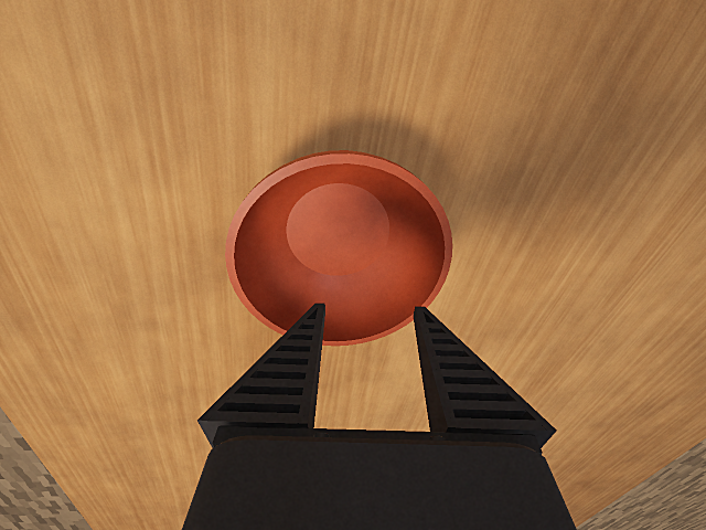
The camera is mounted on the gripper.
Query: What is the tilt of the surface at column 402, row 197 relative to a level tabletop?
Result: 52°
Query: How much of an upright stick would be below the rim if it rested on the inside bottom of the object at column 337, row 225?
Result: 4.5 cm
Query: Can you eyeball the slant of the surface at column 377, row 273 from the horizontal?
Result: 43°
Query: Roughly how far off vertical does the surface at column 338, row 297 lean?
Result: 41°
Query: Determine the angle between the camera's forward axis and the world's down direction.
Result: 34°
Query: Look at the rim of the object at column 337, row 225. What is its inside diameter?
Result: 12.5 cm
